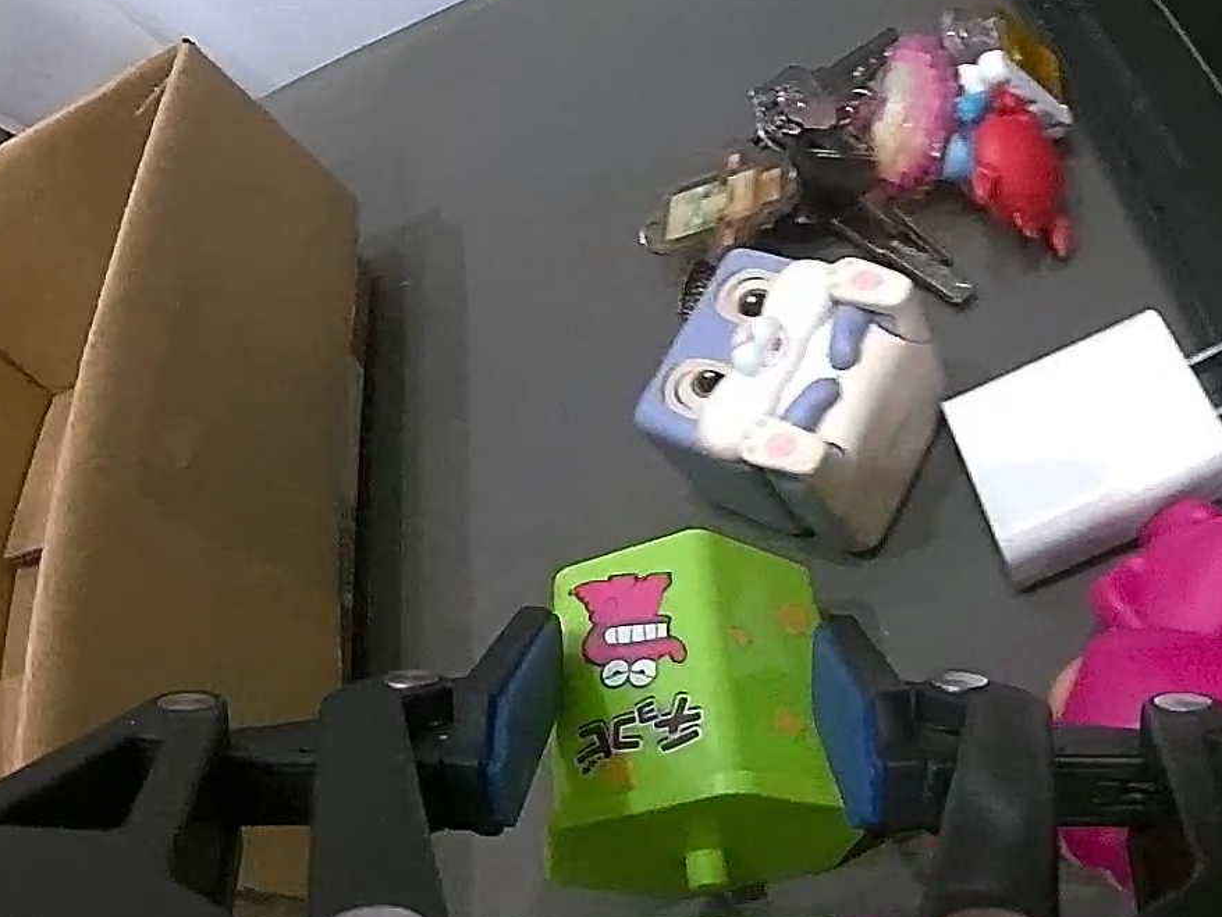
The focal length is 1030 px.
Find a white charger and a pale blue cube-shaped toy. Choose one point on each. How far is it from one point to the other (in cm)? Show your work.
White charger: pixel (1091, 437), depth ≈ 18.3 cm
Pale blue cube-shaped toy: pixel (791, 400), depth ≈ 18.9 cm
Gap in the image plane ≈ 5.7 cm
Depth gap = 18.9 - 18.3 = 0.6 cm
Total distance = √(gap in the image plane² + depth gap²) = √(5.7² + 0.6²) = 5.7 cm
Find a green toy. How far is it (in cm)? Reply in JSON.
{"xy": [691, 764], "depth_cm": 11.6}
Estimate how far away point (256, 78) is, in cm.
40.4
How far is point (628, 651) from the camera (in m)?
0.13
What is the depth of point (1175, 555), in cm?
16.2
